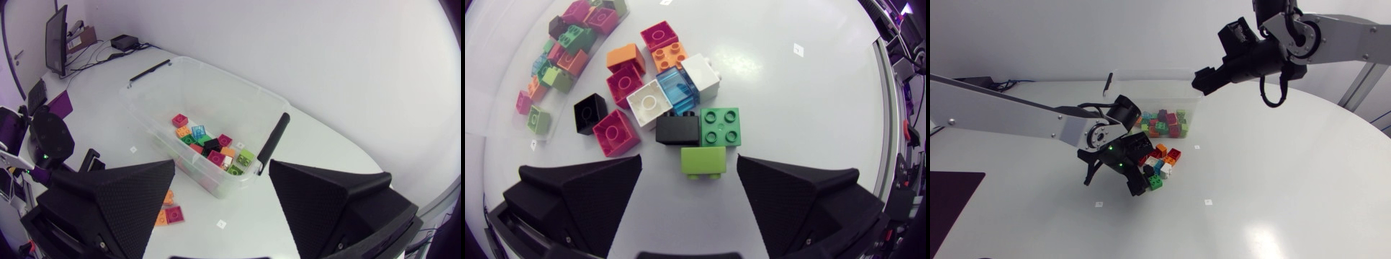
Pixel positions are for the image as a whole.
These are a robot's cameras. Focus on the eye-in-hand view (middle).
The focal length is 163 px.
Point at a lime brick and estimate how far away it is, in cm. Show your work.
Location: (704, 161)
Opposite edges: (680, 164), (725, 162)
Size in the image = √((725 - 680)² + (164 - 162)²) = 45 px
Physical size ≈ 3.1 cm
Depth = focal length × physical size / size in the image = 163 × 3.1 / 45 = 11.2 cm
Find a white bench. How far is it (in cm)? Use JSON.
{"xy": [811, 93], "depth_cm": 14.6}
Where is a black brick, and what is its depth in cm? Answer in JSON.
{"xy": [678, 129], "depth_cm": 11.8}
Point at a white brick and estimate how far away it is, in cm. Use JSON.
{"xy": [650, 103], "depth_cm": 13.6}
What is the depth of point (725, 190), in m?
0.133
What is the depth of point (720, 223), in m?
0.125
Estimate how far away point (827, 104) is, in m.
0.141
